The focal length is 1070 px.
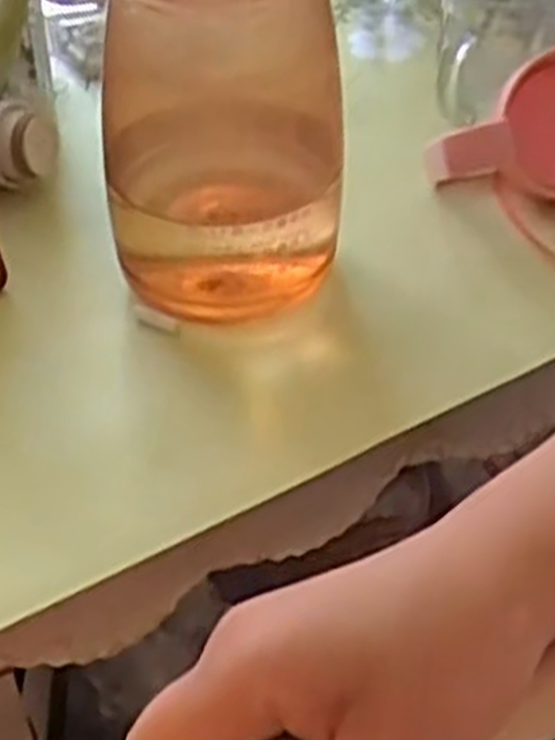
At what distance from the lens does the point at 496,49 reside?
0.710 meters

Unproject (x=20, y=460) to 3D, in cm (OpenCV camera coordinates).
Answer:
(-13.2, 4.7, 54.4)

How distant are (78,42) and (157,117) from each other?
29.8cm

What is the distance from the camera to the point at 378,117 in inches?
30.40

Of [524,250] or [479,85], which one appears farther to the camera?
[479,85]

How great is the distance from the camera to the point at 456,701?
0.900ft

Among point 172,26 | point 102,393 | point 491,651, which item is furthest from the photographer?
point 102,393

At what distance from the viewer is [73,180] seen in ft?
2.298

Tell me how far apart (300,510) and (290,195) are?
0.625 feet

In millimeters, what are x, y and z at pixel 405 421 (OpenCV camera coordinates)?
(64, 27, 546)

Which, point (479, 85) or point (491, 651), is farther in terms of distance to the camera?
point (479, 85)

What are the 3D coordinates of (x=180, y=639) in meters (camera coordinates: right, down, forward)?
(-0.062, 0.173, 0.676)

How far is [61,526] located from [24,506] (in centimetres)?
2.6

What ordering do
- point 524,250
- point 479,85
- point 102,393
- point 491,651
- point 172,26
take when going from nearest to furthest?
point 491,651, point 172,26, point 102,393, point 524,250, point 479,85

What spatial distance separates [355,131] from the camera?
0.758 meters

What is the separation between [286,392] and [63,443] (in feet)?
0.398

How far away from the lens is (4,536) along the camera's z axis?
50.7 centimetres

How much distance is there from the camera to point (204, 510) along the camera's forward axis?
0.495m

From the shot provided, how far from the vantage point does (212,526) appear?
0.489 m

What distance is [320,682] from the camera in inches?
10.55

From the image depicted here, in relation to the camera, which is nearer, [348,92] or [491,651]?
[491,651]

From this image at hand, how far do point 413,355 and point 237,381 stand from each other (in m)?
0.096

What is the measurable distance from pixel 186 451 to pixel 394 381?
0.118 m
